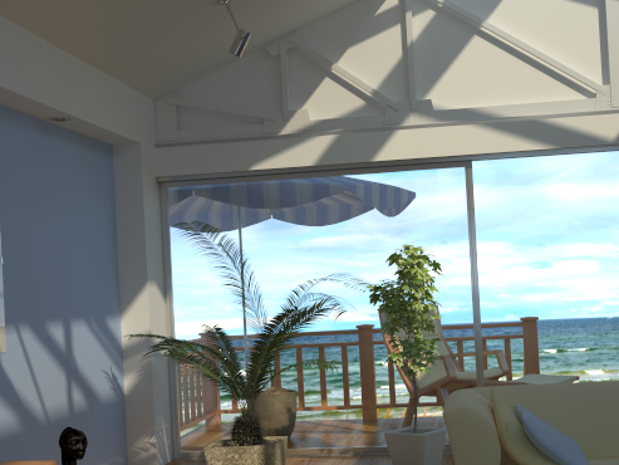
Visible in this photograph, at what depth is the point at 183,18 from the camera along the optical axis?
6568 mm

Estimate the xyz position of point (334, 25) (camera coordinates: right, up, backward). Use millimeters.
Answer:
(173, 1432, -7781)

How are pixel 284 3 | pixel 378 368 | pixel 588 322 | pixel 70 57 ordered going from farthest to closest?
pixel 588 322
pixel 378 368
pixel 284 3
pixel 70 57

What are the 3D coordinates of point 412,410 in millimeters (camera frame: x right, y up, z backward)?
(705, -1218, -7605)

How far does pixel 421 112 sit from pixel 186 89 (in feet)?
5.50

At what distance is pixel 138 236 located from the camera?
24.7ft

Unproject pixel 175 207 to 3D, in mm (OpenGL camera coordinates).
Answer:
(-957, 173, -7925)

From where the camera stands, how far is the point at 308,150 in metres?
7.67

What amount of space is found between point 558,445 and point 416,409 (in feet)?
8.34

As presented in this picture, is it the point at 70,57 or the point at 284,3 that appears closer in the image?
the point at 70,57

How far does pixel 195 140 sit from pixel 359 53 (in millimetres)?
1296

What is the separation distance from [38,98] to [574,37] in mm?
3672

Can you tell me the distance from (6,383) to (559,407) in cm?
275

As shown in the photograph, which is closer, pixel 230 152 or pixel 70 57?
pixel 70 57

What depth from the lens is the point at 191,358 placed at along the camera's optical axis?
7.21 m

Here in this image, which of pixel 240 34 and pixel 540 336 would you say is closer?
pixel 240 34

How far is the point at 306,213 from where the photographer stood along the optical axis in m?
7.78

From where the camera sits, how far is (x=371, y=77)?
304 inches

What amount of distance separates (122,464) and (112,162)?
6.64 feet

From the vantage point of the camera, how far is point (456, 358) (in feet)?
24.9

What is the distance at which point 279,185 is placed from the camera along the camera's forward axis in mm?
7818

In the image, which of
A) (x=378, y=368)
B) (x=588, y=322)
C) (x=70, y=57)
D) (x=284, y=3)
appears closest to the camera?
(x=70, y=57)

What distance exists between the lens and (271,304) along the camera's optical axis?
25.6ft
